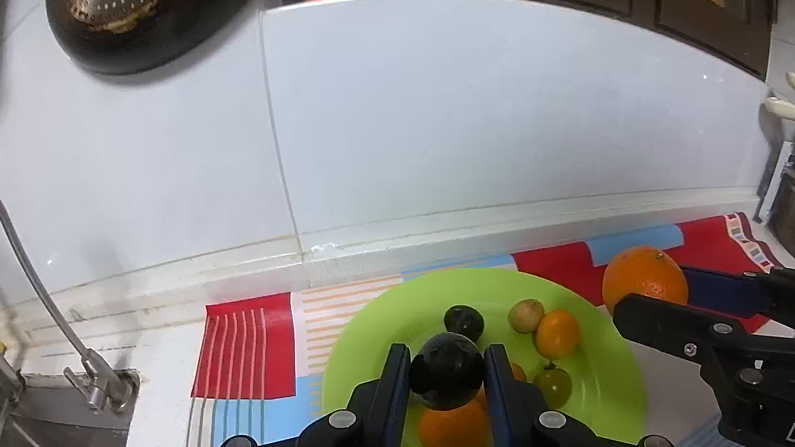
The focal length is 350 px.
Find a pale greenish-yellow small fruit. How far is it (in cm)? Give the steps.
Pixel: (525, 315)
Edge pixels: (516, 331), (534, 299)
Size in pixels = √((534 - 516)² + (331 - 299)²) = 37 px
Physical size ≈ 2.8 cm
Distance from the camera = focal length × physical size / size in pixels = 350 × 2.8 / 37 = 26.5 cm
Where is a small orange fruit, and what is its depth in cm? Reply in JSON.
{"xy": [558, 332], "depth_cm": 23.6}
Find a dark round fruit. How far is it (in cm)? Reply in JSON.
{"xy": [447, 371], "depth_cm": 11.0}
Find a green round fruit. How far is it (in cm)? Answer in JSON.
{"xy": [553, 383], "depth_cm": 20.4}
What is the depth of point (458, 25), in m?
0.21
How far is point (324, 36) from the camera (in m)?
0.19
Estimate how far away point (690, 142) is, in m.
0.33
